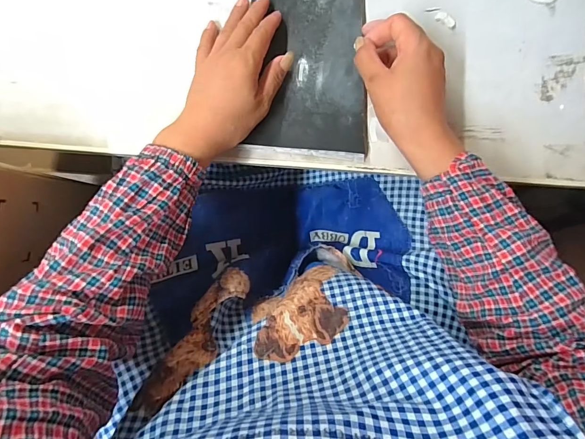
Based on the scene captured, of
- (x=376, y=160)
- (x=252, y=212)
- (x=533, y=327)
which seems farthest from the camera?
(x=252, y=212)

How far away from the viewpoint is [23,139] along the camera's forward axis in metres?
0.37

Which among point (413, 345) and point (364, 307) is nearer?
point (413, 345)

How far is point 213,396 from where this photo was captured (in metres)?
0.30

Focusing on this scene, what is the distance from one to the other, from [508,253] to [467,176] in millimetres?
68

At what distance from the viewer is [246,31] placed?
343 mm

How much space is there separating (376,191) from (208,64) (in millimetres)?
242

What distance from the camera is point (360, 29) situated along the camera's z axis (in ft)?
1.23

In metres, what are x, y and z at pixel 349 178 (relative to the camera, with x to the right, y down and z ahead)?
(0.074, -0.055, 0.481)

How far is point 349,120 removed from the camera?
14.70 inches

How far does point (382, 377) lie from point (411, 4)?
37.3 centimetres

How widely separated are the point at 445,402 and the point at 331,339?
11.3 cm

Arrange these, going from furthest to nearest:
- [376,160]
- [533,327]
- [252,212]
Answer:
[252,212] > [376,160] > [533,327]

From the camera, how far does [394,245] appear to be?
17.07 inches

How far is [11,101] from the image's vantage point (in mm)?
365

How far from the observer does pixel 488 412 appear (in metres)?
0.21

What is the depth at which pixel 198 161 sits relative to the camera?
31.7 centimetres

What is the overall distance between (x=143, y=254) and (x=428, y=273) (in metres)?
0.28

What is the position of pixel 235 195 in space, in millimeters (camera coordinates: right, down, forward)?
(-73, -31, 470)

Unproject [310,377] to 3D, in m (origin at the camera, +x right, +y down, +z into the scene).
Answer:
(0.014, 0.127, 0.307)

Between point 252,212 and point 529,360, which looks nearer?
point 529,360

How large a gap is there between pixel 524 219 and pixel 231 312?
289 mm
